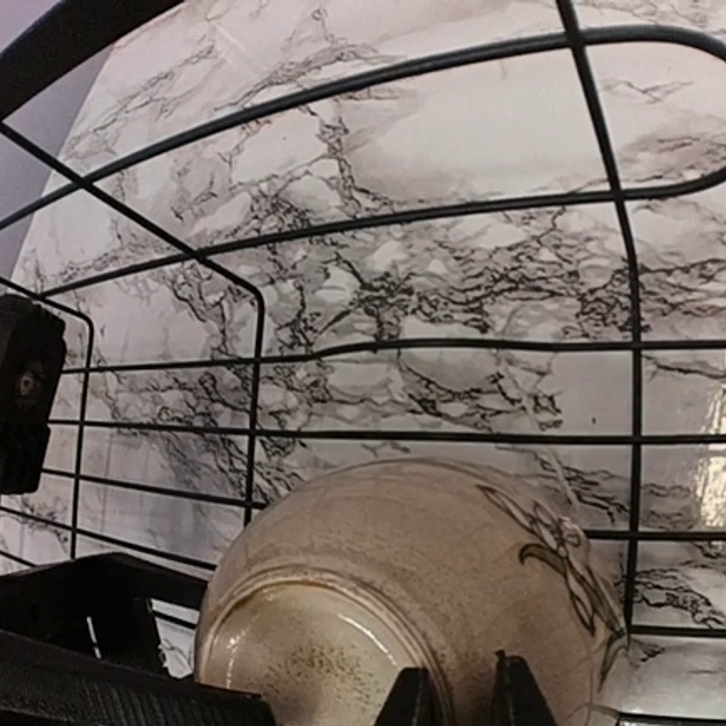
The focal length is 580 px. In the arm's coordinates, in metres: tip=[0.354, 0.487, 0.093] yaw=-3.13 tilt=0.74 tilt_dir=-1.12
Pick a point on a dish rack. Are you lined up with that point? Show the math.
Dish rack: pixel (77, 29)
Going straight down, the gripper lands at: (551, 610)
Gap right in the image ≈ -0.050 m
Gap up in the image ≈ 0.117 m
Image right, in the arm's axes = (cos(yaw), sin(yaw)) = (cos(-3.13), sin(-3.13)) = (-1.000, -0.012)
Image up, in the arm's axes = (-sin(yaw), cos(yaw)) = (0.012, -1.000)
Move = gap right × image right + gap up × image up = -0.050 × (-1.000, -0.012) + 0.117 × (0.012, -1.000) = (0.051, -0.116) m
Goal = tip + move = (0.354, 0.487) + (0.051, -0.116) = (0.405, 0.371) m
Distance to move = √(0.051² + (-0.116)²) = 0.127 m
Lined up (within 0.02 m)? 0.127 ≥ 0.02, so no
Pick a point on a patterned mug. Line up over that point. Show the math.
Patterned mug: pixel (385, 567)
Going straight down, the gripper lands at: (551, 610)
Gap right in the image ≈ -0.014 m
Gap up in the image ≈ 0.022 m
Image right, in the arm's axes = (cos(yaw), sin(yaw)) = (cos(-3.13), sin(-3.13)) = (-1.000, -0.012)
Image up, in the arm's axes = (-sin(yaw), cos(yaw)) = (0.012, -1.000)
Move = gap right × image right + gap up × image up = -0.014 × (-1.000, -0.012) + 0.022 × (0.012, -1.000) = (0.014, -0.022) m
Goal = tip + move = (0.354, 0.487) + (0.014, -0.022) = (0.368, 0.465) m
Distance to move = √(0.014² + (-0.022)²) = 0.026 m
Lined up to begin with (within 0.02 m)? 0.026 ≥ 0.02, so no
